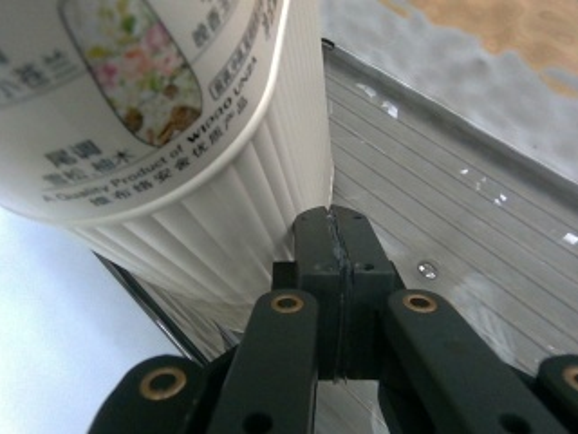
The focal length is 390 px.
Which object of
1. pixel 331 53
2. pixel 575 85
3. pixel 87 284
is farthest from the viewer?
pixel 331 53

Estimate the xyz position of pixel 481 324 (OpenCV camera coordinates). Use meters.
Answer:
(0.075, 0.042, 0.152)

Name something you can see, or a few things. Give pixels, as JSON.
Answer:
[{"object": "ribbed cream pump bottle", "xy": [183, 136]}]

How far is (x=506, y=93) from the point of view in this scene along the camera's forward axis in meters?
0.163

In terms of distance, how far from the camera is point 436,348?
6.0cm

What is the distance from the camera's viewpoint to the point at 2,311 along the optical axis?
18.3cm

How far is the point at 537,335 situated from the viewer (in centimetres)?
14.8

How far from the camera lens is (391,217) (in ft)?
0.575

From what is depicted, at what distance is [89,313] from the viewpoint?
6.94 inches

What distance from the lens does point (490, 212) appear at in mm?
170

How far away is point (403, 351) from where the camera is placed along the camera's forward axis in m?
0.064

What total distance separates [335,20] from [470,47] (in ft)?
0.263

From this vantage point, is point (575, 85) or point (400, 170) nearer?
point (575, 85)

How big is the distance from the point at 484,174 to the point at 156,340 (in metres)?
0.163

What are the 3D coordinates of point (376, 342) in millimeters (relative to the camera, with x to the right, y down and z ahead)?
(18, 26, 79)

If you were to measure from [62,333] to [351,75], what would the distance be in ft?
0.624

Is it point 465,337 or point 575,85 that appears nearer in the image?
point 465,337
